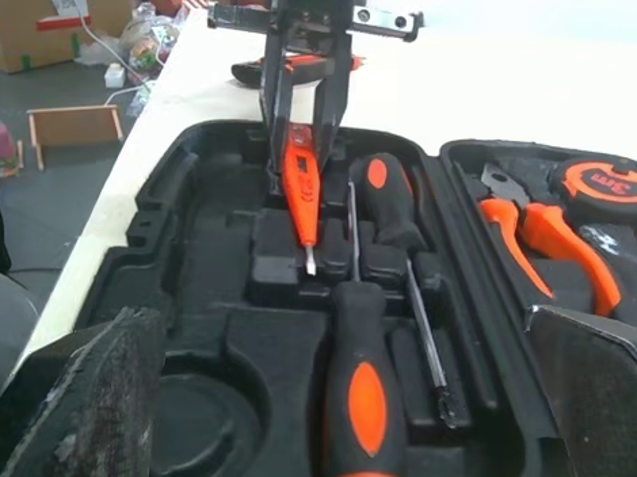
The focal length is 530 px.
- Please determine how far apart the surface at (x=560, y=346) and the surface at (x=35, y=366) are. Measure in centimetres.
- Approximately 7.9 centimetres
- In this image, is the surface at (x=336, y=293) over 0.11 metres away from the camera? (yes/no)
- Yes
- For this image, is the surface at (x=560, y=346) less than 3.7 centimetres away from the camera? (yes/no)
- No
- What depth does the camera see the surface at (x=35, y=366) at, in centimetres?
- Approximately 6.6 centimetres
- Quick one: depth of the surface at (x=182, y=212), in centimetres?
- Approximately 26.1 centimetres
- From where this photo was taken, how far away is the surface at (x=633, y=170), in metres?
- Approximately 0.314 metres
